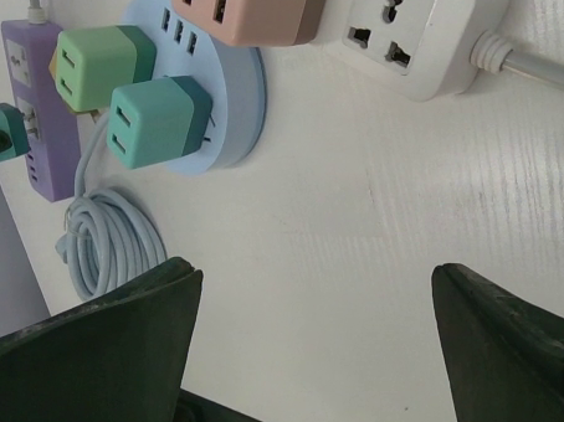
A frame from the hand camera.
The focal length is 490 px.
If you cropped inward from the right edge of this photo, which would be cut off first, the teal plug at pixel (158, 122) or the white power strip at pixel (409, 6)?
Answer: the white power strip
If the arm is centered on the round power strip at pixel (230, 72) and needs to be centered on the white power strip at pixel (409, 6), does it move left or right in the camera view?
Answer: right
Is it true that the teal plug at pixel (158, 122) is anywhere but the left half of the image?
Answer: no
